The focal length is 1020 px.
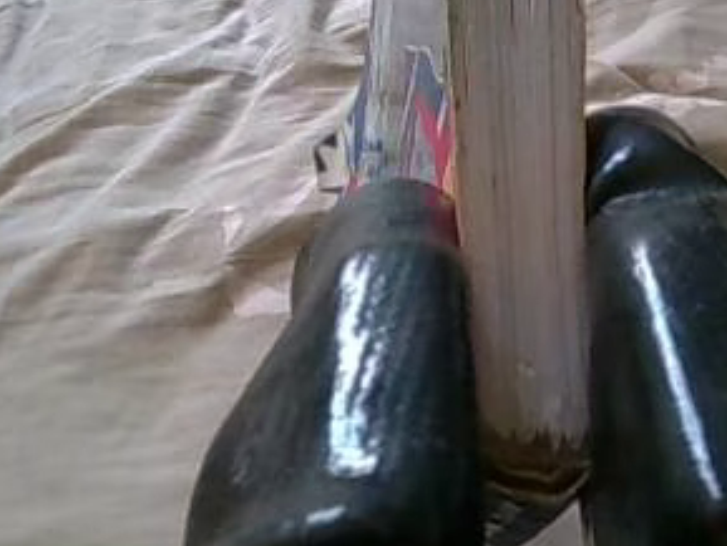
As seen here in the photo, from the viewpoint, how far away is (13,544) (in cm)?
38.7

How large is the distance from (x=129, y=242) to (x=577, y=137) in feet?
1.361

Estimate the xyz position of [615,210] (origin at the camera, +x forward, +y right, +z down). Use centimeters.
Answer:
(7.6, 1.9, -0.5)

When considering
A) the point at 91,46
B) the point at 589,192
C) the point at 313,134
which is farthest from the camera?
the point at 91,46

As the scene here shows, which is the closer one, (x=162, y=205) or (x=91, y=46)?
(x=162, y=205)

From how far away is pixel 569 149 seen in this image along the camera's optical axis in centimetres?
7.4

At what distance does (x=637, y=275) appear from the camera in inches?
2.74

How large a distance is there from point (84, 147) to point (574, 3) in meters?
0.483

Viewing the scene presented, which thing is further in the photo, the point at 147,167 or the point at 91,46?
the point at 91,46

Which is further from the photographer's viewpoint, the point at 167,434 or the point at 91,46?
the point at 91,46

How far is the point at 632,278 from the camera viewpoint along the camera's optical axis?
70mm

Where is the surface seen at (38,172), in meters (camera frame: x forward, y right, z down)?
(0.530, -0.162, -0.050)

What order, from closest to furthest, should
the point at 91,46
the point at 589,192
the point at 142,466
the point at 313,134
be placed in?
the point at 589,192 < the point at 142,466 < the point at 313,134 < the point at 91,46

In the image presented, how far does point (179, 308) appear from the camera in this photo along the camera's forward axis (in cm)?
43.4

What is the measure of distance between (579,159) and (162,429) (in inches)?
13.49

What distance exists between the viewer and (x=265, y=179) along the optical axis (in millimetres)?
466

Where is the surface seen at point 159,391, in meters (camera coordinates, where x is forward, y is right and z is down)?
(0.410, -0.081, 0.048)

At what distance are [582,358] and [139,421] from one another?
0.350 meters

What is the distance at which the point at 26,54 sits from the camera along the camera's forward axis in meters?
0.610

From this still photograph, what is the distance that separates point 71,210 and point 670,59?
0.948 feet

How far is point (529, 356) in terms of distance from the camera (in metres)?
0.073

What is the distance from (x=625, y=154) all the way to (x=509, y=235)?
1.3 centimetres

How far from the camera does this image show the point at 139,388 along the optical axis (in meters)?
0.415
